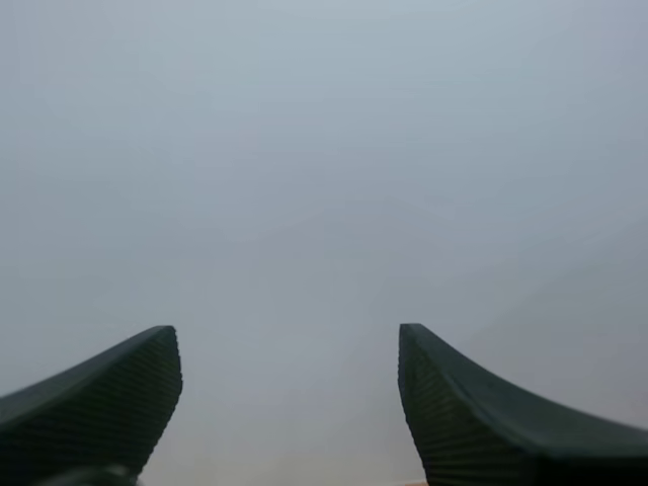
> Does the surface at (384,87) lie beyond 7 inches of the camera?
yes
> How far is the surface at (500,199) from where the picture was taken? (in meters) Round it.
0.34 meters
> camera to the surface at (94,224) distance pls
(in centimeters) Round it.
31 centimeters
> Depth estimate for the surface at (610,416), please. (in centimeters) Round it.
47 centimeters
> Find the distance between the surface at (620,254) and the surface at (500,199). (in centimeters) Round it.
15 centimeters
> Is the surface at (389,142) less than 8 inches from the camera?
no
